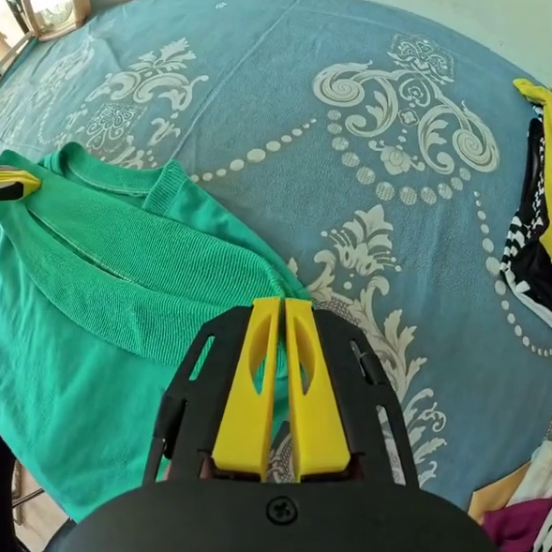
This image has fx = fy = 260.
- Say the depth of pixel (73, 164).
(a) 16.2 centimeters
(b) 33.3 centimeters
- b
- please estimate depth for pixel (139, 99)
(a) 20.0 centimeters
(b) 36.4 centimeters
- b
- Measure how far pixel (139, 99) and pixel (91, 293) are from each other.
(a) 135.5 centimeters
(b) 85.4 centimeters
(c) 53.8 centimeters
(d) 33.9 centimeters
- d
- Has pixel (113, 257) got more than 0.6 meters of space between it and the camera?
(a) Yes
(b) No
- b
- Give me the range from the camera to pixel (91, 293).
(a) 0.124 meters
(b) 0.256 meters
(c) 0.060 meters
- b
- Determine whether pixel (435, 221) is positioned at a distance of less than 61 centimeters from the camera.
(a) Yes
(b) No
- a
